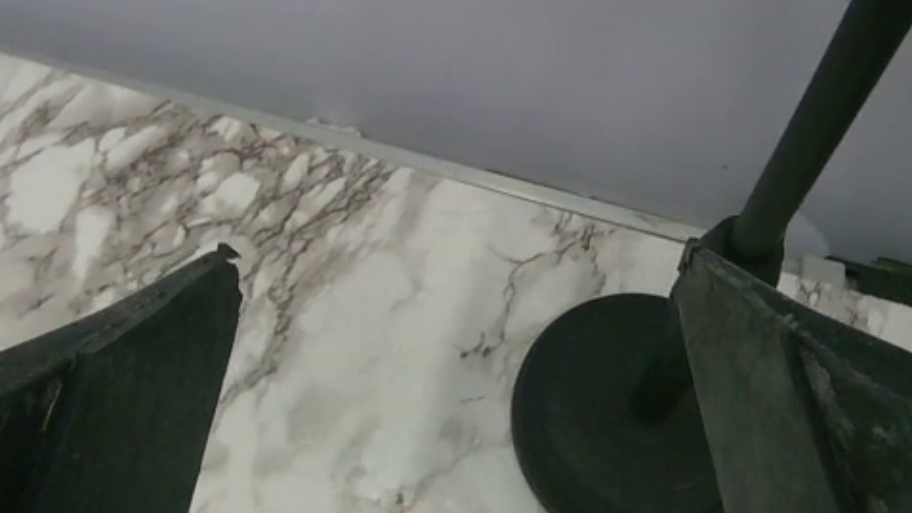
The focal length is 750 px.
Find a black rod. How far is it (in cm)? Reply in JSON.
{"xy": [878, 18], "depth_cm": 12.4}
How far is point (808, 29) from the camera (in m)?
0.303
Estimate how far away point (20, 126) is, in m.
0.403
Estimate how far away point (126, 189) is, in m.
0.380
